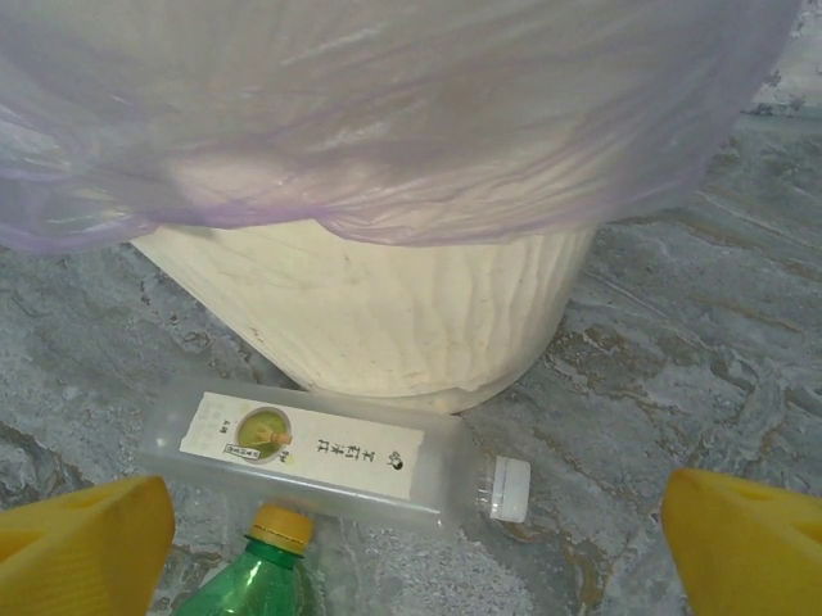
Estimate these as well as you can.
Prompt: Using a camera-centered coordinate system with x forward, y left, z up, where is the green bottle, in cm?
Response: [23.5, 7.0, -13.0]

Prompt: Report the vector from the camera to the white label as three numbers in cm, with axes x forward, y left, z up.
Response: [24.2, 2.2, -7.1]

